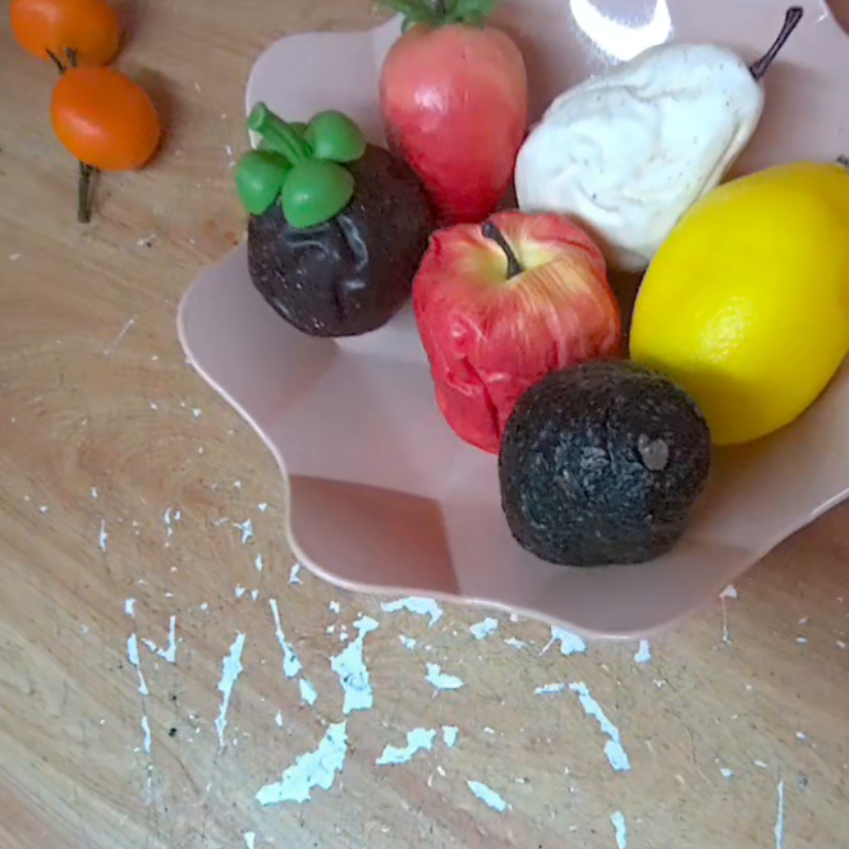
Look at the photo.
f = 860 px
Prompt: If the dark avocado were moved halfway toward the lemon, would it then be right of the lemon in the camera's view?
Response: no

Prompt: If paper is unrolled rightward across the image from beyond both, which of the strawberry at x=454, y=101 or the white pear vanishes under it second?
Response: the white pear

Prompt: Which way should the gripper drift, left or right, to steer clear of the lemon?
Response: left

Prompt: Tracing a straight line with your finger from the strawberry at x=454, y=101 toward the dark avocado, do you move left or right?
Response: right

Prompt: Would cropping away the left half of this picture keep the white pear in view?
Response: yes

